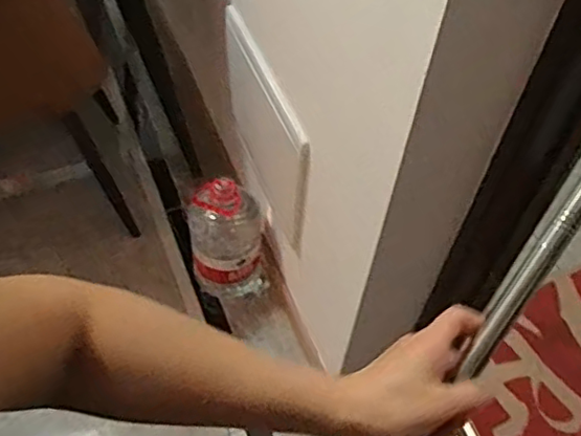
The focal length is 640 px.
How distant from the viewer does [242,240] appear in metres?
1.412

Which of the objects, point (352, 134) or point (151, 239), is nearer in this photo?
point (352, 134)

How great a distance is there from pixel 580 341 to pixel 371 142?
2.416 ft

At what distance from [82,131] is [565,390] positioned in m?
1.234

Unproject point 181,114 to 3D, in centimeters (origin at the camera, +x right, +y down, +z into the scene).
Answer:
(-33.9, -32.2, 202.6)

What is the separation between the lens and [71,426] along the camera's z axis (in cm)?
133.0

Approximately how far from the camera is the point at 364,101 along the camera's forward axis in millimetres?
1416

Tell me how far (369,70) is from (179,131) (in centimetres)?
82.4

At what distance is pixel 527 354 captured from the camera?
1.436m

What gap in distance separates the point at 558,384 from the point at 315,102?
33.16 inches

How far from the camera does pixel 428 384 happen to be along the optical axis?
420 mm

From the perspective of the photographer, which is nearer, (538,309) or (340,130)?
(340,130)

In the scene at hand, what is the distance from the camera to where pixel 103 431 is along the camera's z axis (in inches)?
52.15

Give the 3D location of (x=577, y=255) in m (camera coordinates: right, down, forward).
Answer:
(0.757, 0.098, 1.652)

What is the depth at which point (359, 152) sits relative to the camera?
1.446 m

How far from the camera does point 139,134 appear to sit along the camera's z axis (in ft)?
6.887

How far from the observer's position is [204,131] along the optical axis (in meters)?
1.990

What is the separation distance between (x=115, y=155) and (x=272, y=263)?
0.442 metres

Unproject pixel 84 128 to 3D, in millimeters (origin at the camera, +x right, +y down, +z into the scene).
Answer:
(-462, -201, 1470)

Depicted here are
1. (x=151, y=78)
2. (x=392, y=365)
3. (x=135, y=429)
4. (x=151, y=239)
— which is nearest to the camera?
(x=392, y=365)

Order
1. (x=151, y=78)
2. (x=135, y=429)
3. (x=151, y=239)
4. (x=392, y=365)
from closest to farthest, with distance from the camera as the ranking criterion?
1. (x=392, y=365)
2. (x=135, y=429)
3. (x=151, y=239)
4. (x=151, y=78)

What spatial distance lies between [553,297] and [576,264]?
119mm
